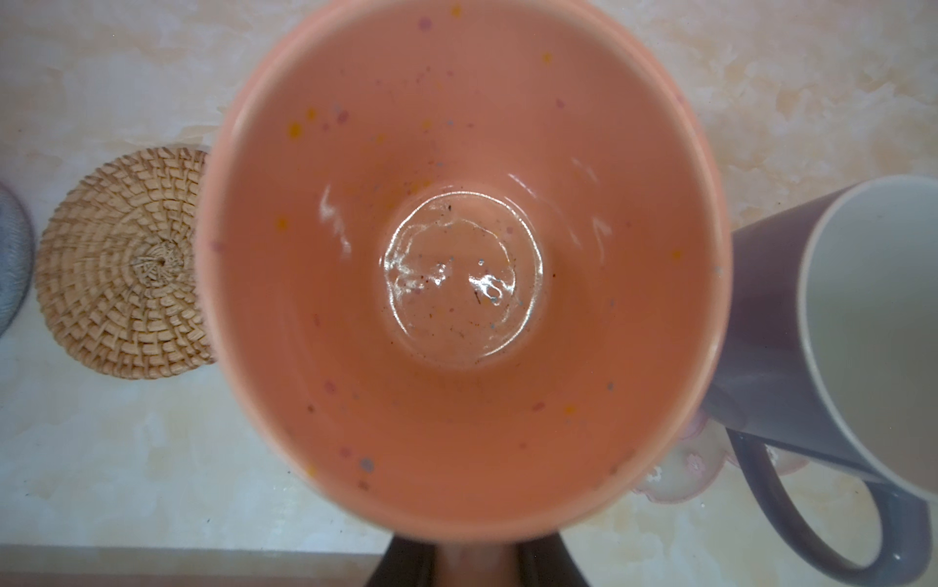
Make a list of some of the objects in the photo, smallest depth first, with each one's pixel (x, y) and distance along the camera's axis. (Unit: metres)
round woven coaster: [115, 280], 0.158 m
pink flower-shaped coaster: [702, 450], 0.173 m

